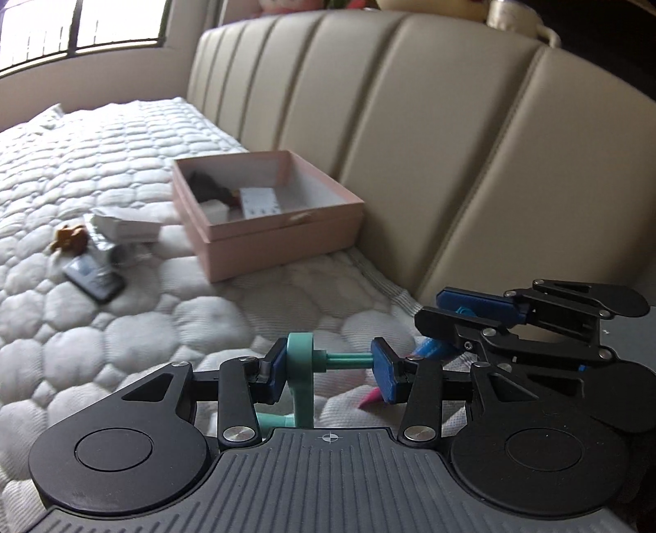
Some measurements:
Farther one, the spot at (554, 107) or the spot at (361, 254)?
The spot at (361, 254)
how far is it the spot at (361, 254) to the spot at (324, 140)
~18.7 cm
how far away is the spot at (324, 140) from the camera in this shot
~44.1 cm
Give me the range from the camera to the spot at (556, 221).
~22.0 cm
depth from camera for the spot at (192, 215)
~31.0 cm
